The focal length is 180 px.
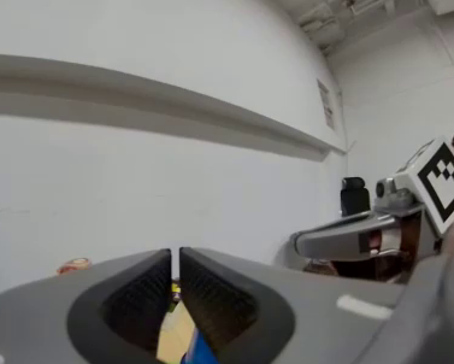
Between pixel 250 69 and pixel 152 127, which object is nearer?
pixel 152 127

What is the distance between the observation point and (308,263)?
67.32 inches

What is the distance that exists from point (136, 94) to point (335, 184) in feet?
7.432

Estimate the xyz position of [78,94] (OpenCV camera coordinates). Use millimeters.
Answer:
(-545, -336, 482)

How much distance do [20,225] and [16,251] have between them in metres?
0.098

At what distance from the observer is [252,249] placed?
1136 millimetres

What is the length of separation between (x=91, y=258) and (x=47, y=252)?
167mm

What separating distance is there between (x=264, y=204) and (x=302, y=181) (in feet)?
1.983

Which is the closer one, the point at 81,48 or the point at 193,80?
the point at 81,48

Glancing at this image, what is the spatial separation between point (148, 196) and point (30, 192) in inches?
17.86

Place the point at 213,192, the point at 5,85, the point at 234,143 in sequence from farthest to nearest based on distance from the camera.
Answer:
the point at 234,143 → the point at 213,192 → the point at 5,85

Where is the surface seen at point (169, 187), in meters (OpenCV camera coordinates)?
(-0.246, 0.026, 0.757)

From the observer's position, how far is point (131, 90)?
589mm

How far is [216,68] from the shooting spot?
0.775m

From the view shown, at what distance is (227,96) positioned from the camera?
2.639 feet

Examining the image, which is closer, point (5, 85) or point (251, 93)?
point (5, 85)

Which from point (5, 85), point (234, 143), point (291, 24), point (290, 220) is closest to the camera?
point (5, 85)

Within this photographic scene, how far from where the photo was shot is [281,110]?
115.4 centimetres

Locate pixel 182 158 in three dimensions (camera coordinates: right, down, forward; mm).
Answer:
(-200, -107, 807)

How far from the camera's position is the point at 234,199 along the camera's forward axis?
3.380ft

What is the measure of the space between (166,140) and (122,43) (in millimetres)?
438

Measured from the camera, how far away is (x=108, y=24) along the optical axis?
41.8cm

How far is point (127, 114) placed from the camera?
0.628m
